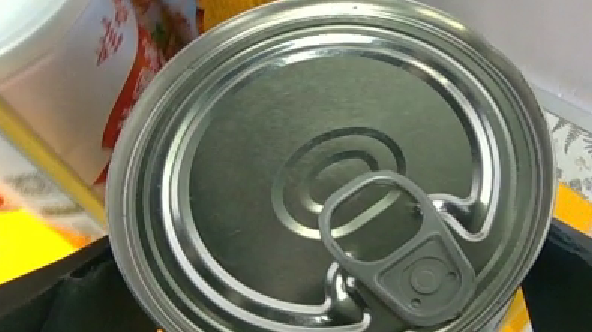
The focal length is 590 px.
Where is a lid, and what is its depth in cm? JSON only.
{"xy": [331, 189], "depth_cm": 10.9}
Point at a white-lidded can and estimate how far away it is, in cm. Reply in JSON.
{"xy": [8, 47], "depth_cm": 12.8}
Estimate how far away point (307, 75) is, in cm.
11.9
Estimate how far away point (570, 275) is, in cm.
11.2
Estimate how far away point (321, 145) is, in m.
0.112
